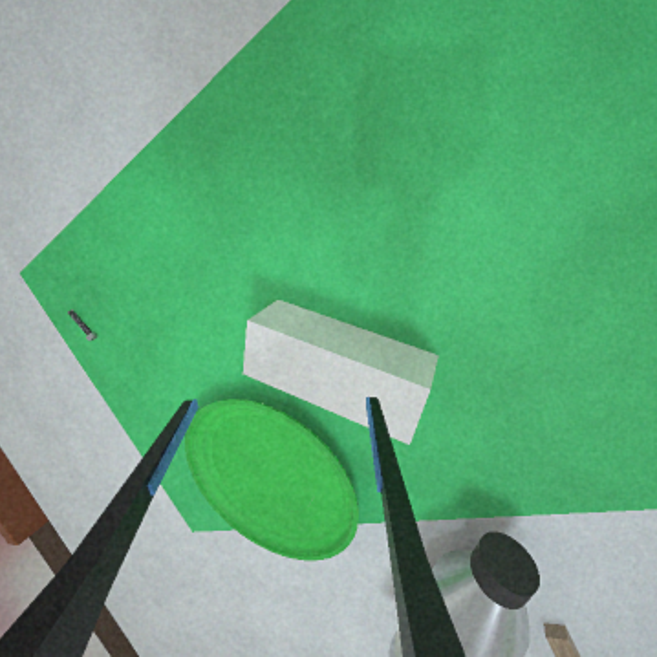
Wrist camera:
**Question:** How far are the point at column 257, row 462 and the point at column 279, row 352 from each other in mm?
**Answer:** 129 millimetres

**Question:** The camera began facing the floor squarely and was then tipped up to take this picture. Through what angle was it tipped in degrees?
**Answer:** 33 degrees

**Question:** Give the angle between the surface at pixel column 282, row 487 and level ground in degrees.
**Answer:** 0 degrees

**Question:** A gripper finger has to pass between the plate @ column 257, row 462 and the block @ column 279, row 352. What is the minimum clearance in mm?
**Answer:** 36 millimetres

